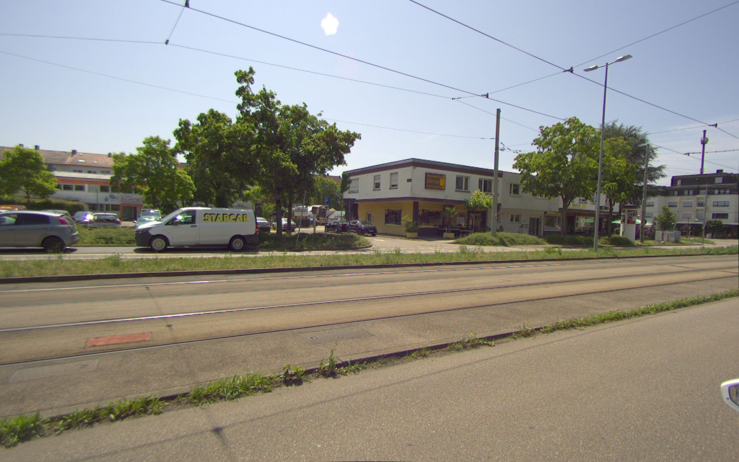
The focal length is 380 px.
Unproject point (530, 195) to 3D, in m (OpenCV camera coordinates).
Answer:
(18.16, -4.18, 43.42)

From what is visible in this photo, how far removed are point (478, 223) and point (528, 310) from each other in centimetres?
3069

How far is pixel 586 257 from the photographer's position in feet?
58.9

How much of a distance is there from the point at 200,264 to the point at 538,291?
8758mm

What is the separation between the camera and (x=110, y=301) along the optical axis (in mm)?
6790

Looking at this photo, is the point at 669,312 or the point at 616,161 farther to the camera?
the point at 616,161

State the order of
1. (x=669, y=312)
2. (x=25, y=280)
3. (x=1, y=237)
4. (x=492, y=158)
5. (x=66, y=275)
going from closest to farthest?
(x=669, y=312) → (x=25, y=280) → (x=66, y=275) → (x=1, y=237) → (x=492, y=158)

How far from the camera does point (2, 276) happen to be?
7.82m

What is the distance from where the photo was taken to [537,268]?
43.9 ft

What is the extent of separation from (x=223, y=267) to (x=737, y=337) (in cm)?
1048

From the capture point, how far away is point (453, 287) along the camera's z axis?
30.3 ft

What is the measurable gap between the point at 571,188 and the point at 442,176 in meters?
11.8

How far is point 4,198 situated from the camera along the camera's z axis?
37545mm

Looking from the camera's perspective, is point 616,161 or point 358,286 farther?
point 616,161

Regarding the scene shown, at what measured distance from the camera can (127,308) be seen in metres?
6.29

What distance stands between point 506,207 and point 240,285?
133 ft

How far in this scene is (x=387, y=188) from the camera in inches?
1482

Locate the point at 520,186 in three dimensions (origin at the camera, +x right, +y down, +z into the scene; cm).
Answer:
(1513, -464, 3868)

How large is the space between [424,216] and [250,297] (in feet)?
134

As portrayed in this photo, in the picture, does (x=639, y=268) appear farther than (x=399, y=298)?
Yes

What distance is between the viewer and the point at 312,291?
820cm

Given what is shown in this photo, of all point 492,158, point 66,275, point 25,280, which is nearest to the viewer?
point 25,280

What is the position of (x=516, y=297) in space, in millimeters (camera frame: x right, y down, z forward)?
(3088, 1318, 8136)
